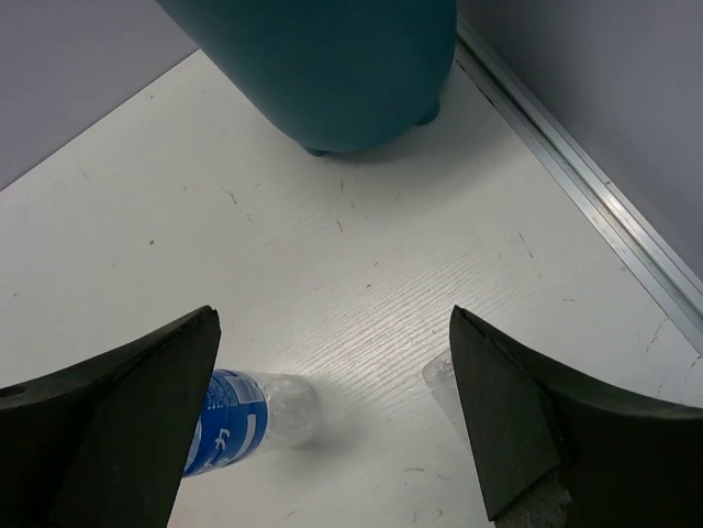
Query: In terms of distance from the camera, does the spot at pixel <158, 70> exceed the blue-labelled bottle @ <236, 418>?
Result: yes
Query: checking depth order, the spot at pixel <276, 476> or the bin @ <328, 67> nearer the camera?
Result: bin @ <328, 67>
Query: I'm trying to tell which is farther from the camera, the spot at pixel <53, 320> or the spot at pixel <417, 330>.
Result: spot at pixel <53, 320>
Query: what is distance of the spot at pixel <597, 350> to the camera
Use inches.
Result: 13.2
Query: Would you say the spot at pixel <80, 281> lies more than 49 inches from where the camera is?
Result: no
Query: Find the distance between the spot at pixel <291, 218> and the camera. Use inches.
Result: 17.7
